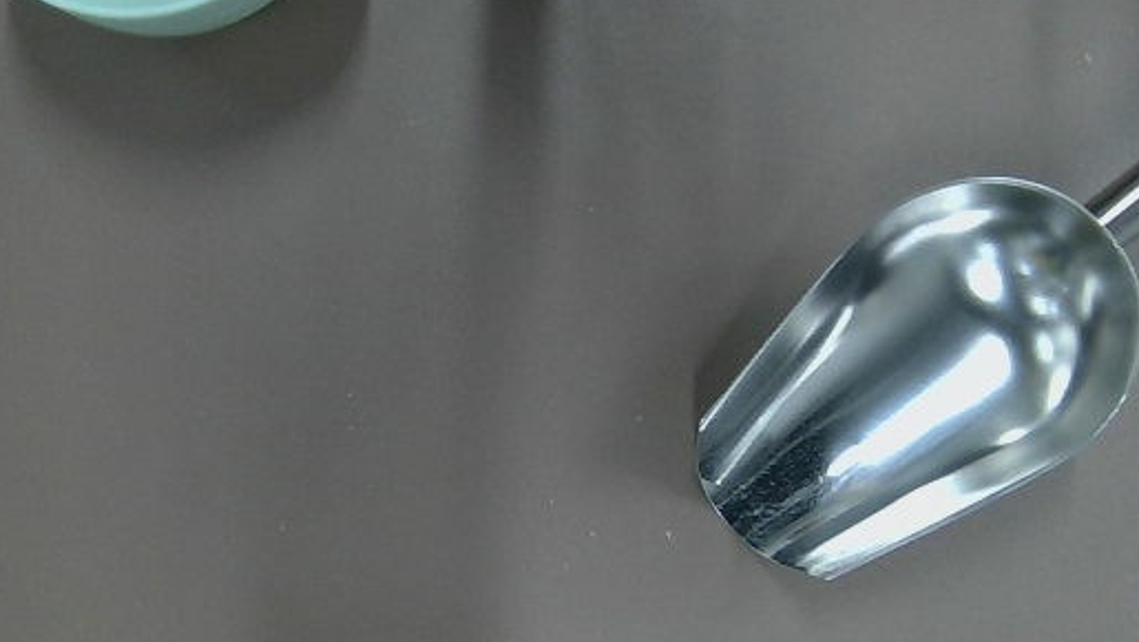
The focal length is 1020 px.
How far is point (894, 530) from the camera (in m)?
0.342
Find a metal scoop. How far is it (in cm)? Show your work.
Position in the image: (916, 377)
Edge pixels: (927, 193), (1065, 461)
Size in pixels = √((1065 - 927)² + (461 - 193)²) = 301 px
Actual size ≈ 9.8 cm
Distance = focal length × actual size / size in pixels = 1020 × 9.8 / 301 = 33.2 cm
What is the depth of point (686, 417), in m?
0.364
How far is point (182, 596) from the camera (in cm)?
37.1
